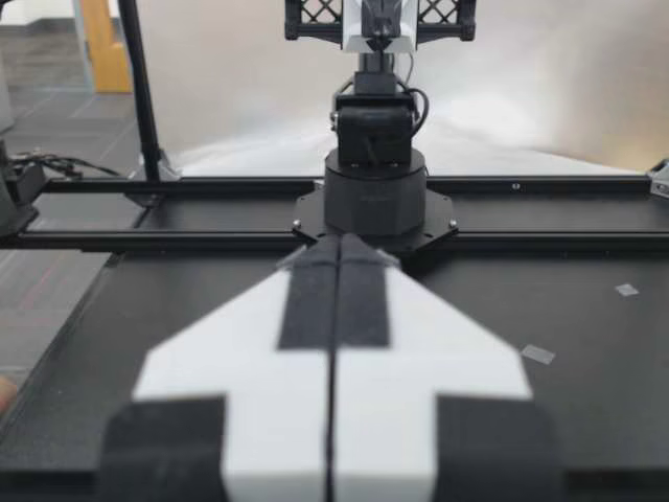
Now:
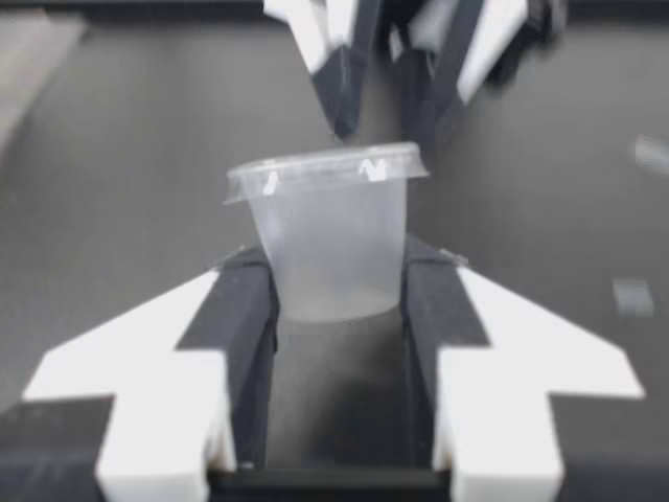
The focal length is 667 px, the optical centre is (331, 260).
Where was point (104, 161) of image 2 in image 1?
[130, 359]
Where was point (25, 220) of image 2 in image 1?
[72, 406]
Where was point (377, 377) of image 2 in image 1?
out of view
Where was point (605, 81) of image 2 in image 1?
[504, 294]
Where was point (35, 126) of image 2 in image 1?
[75, 332]
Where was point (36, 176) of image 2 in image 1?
[78, 371]
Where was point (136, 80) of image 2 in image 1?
[152, 295]
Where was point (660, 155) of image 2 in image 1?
[541, 350]
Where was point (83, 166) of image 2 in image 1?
[114, 364]
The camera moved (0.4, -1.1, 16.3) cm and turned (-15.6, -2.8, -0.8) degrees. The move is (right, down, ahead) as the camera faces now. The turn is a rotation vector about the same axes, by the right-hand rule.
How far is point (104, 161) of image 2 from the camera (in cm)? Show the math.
Same point in image 1: (130, 359)
Lens distortion: small
Corrected for the turn = (130, 359) rotated by (15.6, 2.8, 0.8) degrees = (166, 174)
Disparity in x = 166 - 104 = 62 px
Pixels from centre = 166 - 331 = -165 px
Depth = (focal length * move right - pixels from centre * move ahead) / disparity = (667 * 0.4 - (-165) * 16.3) / 62 = (266.8 - (-2689.5)) / 62 = 2956.3 / 62 = 47.7 cm
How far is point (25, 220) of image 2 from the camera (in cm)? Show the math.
Same point in image 1: (72, 406)
Lens distortion: small
Corrected for the turn = (72, 406) rotated by (15.6, 2.8, 0.8) degrees = (113, 218)
Disparity in x = 113 - 25 = 88 px
Pixels from centre = 113 - 331 = -218 px
Depth = (focal length * move right - pixels from centre * move ahead) / disparity = (667 * 0.4 - (-218) * 16.3) / 88 = (266.8 - (-3553.4)) / 88 = 3820.2 / 88 = 43.4 cm
